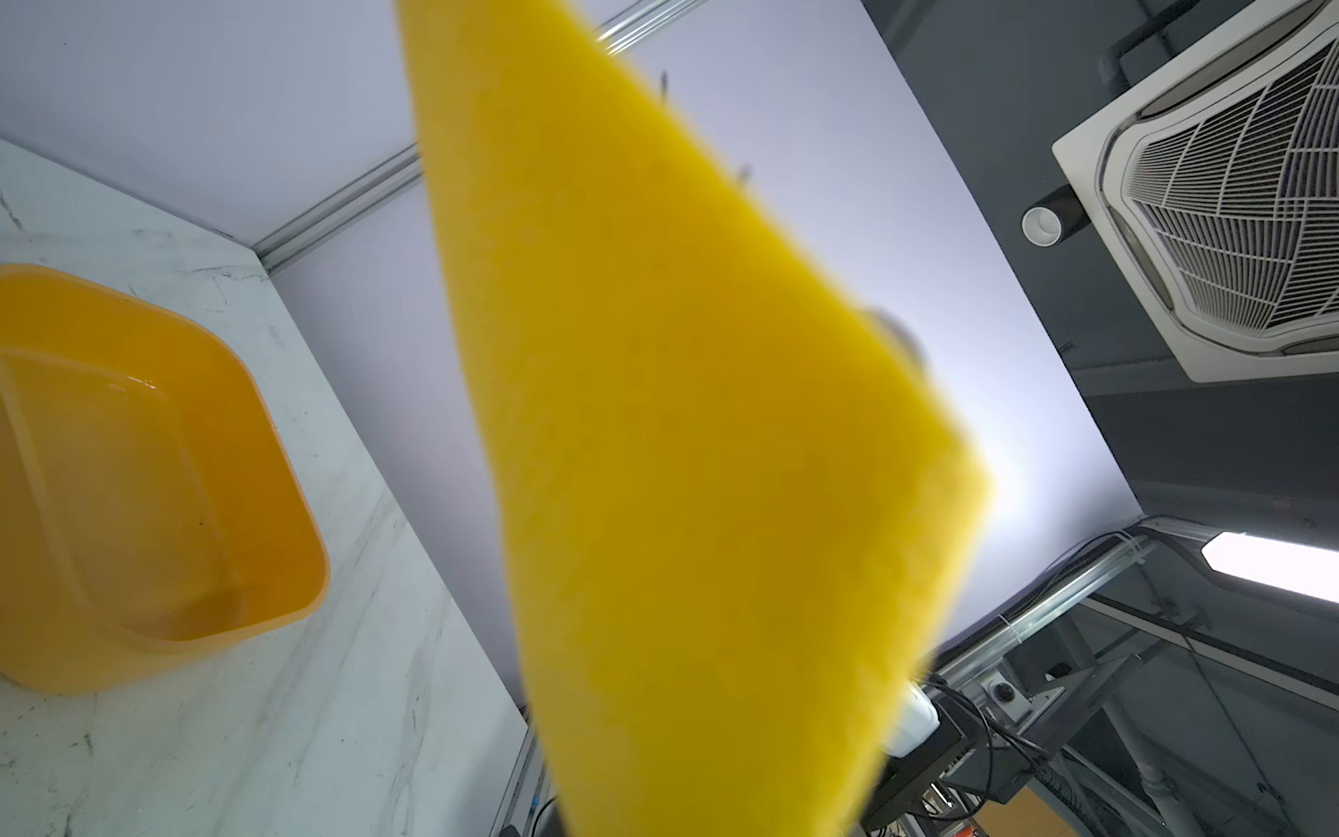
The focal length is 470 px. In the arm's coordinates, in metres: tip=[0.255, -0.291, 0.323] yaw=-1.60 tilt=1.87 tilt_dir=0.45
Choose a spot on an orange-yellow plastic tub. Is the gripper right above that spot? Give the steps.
Orange-yellow plastic tub: pixel (164, 550)
Where the gripper would land: below the picture
Offset right in the picture: about -0.177 m
Offset up in the picture: about 0.243 m
Picture right, in the arm's axes = (cos(yaw), sin(yaw)) = (cos(-1.60), sin(-1.60)) = (-0.029, -1.000)
Picture up, in the arm's axes = (-sin(yaw), cos(yaw)) = (1.000, -0.029)
Move = offset right * picture right + offset up * picture up = -0.177 * (-0.029, -1.000) + 0.243 * (1.000, -0.029) = (0.248, 0.170) m
Goal = tip + move = (0.255, -0.291) + (0.248, 0.170) = (0.503, -0.121) m
Length of the move = sqrt(0.248^2 + 0.170^2) = 0.301 m
Lined up (within 0.02 m)? 0.301 >= 0.02, so no
